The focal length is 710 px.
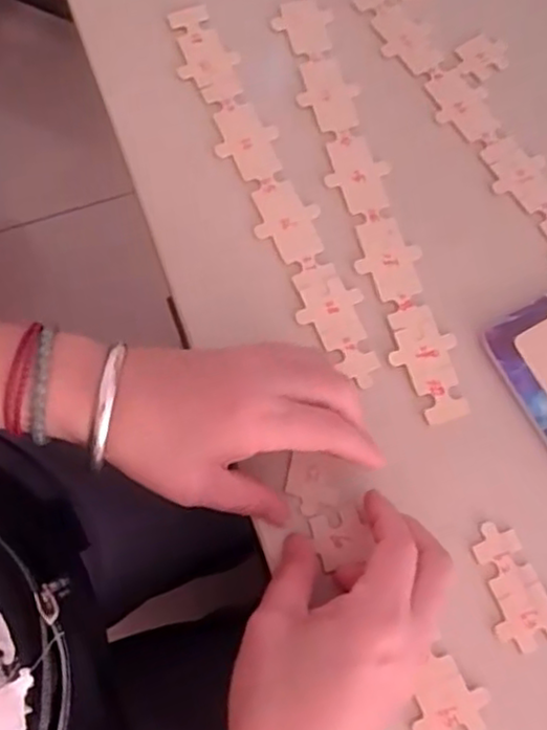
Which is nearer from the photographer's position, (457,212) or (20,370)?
(20,370)

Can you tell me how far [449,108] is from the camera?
0.427 meters

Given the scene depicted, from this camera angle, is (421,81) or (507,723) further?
(421,81)

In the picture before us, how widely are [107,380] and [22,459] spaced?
0.110m

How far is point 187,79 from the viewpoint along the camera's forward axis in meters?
0.415

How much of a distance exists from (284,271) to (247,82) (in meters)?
0.124

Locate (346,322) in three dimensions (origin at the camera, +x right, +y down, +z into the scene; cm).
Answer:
(3.9, -2.3, 38.5)

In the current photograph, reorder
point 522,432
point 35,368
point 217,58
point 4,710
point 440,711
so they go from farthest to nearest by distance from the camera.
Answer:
point 217,58
point 522,432
point 440,711
point 35,368
point 4,710

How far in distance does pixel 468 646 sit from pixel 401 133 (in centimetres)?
28.4

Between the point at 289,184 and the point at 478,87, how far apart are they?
0.451 ft

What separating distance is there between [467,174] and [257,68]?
0.462 ft

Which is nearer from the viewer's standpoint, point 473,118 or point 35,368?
point 35,368

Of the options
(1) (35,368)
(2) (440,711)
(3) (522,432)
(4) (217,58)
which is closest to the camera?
(1) (35,368)

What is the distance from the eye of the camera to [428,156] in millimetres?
420

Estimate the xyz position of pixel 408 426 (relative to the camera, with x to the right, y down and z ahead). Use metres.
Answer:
(0.071, 0.032, 0.377)

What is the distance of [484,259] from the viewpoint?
0.402 metres

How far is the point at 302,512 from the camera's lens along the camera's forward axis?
35.8cm

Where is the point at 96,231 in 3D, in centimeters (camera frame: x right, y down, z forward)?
(-24.2, -18.3, 96.0)

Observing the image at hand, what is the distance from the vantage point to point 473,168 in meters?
0.420

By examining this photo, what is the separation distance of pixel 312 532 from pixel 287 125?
231 millimetres

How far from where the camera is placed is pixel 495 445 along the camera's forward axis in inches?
14.79

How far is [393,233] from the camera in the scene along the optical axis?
402 millimetres

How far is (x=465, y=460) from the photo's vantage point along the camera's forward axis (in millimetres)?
373
